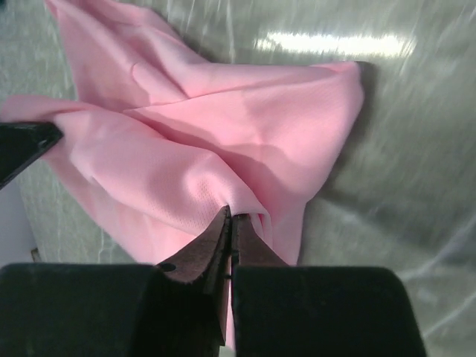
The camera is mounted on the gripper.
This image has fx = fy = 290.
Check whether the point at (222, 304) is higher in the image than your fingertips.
no
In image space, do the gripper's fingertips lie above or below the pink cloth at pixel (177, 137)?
below
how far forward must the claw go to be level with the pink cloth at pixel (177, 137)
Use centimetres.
6.0
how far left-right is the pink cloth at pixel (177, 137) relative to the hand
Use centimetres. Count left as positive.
+3.8
